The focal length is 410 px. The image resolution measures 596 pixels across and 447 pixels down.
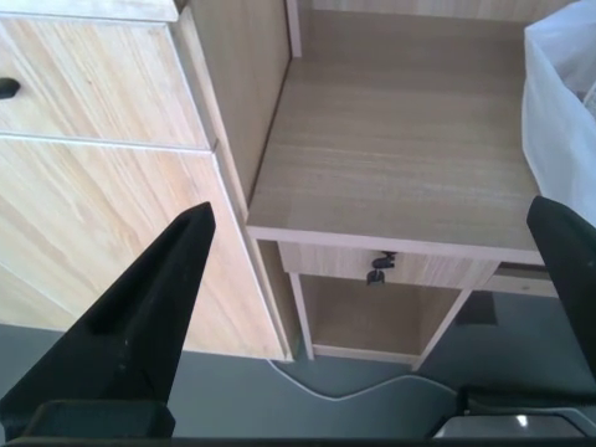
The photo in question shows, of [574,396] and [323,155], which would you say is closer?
[323,155]

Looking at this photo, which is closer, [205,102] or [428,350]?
[205,102]

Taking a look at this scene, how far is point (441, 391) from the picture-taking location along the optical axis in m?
0.986

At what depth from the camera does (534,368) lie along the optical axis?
997 mm

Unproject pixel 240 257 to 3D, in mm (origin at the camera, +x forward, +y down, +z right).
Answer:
(561, 47, -77)

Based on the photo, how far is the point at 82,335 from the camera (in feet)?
0.275

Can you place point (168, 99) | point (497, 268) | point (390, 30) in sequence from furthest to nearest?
point (390, 30), point (497, 268), point (168, 99)

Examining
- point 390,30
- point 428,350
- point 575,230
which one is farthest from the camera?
point 428,350

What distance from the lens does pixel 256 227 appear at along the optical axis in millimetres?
475

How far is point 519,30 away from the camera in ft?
2.159

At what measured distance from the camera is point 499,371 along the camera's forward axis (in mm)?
1001

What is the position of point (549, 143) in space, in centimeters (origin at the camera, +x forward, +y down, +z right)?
(43.1, -8.8, 27.7)

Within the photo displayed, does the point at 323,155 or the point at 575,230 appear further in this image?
the point at 323,155

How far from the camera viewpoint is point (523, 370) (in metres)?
0.996

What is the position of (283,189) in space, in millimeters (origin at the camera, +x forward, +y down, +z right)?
(497, -41, -16)

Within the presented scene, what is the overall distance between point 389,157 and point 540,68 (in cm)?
19.6

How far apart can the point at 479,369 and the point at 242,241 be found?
2.636 ft

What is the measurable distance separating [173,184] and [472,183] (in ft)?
1.137

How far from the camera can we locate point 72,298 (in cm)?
84.2

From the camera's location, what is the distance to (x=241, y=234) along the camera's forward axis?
0.505m

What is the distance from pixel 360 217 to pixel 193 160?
191 mm

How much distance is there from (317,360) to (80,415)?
41.12 inches

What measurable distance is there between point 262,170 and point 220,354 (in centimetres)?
72.0
